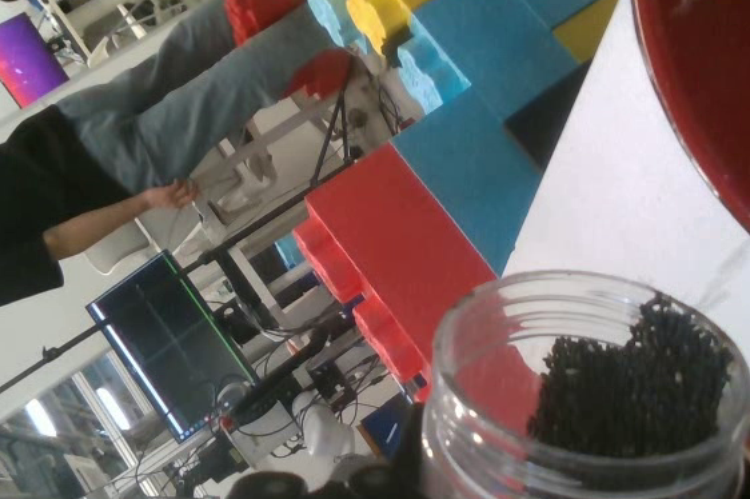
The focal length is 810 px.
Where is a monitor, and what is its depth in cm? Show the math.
Location: (164, 332)
Endpoints: (132, 374), (213, 318)
Size in the image = √((213 − 132)² + (374 − 318)²) = 98 px
Actual size ≈ 27.4 cm
Distance from the camera = focal length × actual size / size in the image = 810 × 27.4 / 98 = 226.5 cm
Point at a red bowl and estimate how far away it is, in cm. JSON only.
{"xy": [734, 50], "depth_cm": 23.9}
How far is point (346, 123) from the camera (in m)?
2.53
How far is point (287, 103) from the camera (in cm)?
282.8
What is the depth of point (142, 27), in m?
3.55
